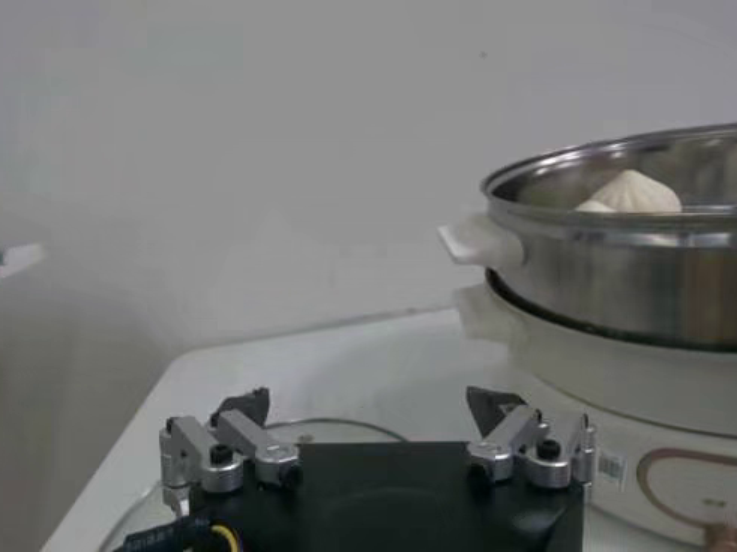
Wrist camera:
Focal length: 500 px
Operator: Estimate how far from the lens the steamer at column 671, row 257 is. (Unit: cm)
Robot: 25.3 centimeters
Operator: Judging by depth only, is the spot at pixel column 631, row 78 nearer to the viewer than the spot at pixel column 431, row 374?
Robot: nope
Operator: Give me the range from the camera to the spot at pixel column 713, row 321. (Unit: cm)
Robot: 25.4 centimeters
